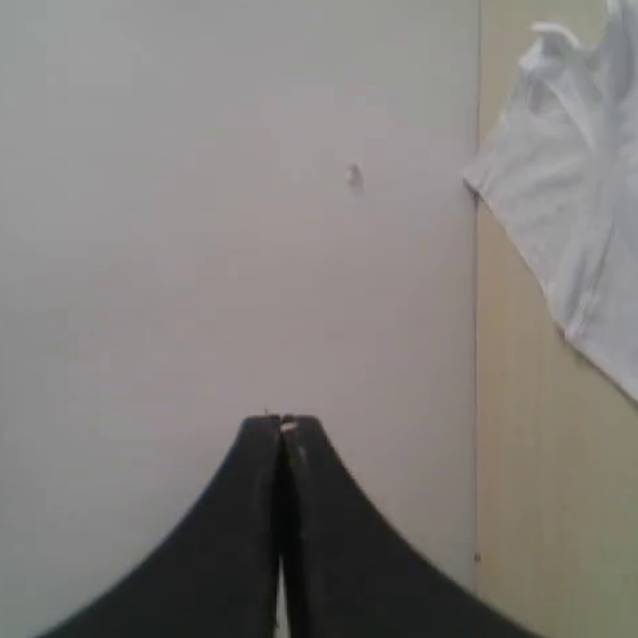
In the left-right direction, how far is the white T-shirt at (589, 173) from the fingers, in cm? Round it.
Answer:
right by 22 cm
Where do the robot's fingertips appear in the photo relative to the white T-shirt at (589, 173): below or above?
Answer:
below
